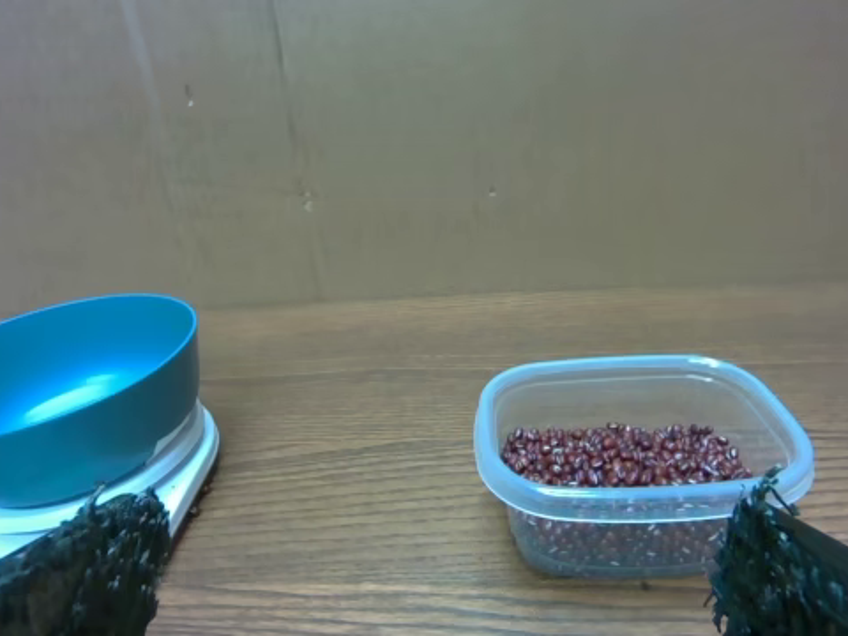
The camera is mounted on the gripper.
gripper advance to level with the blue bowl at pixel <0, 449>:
0.149 m.
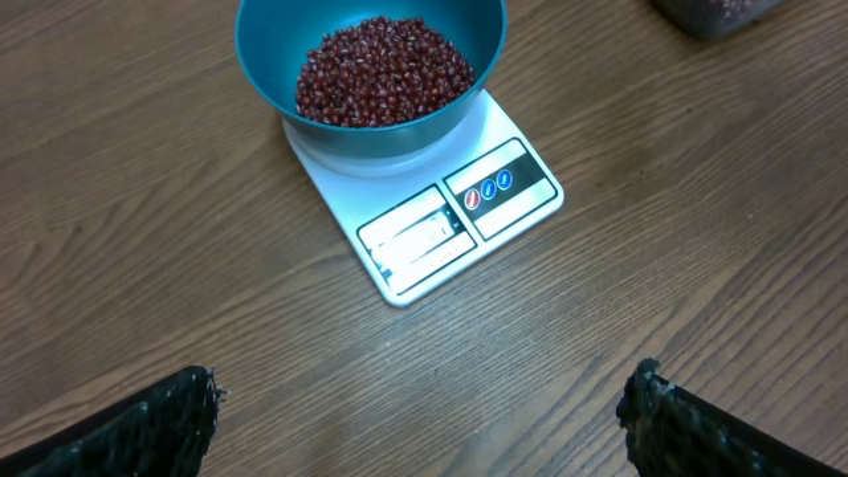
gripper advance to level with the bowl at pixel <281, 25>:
0.260 m.
